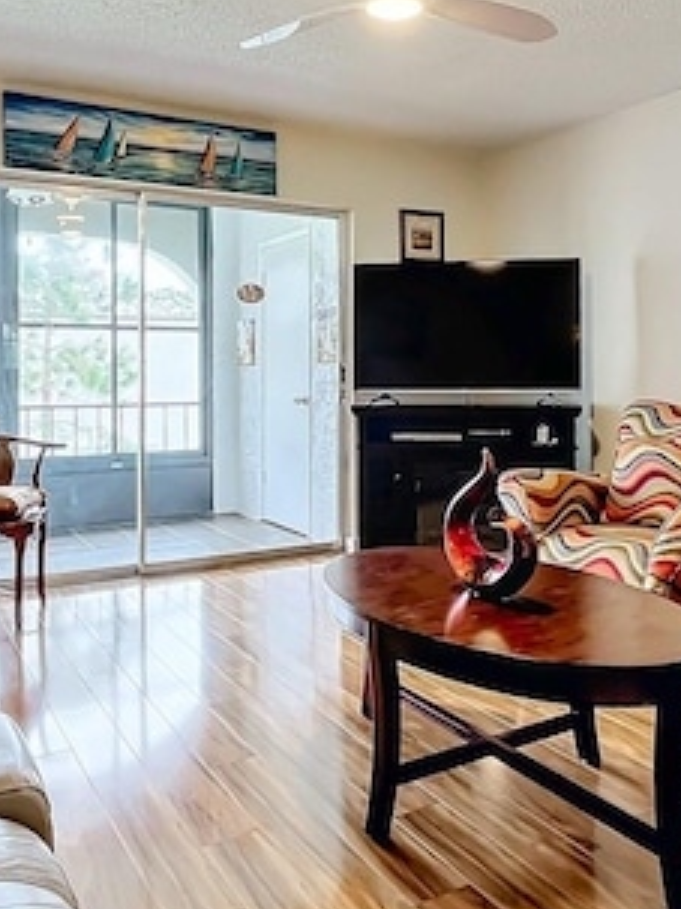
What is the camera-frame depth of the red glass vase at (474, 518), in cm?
237.1
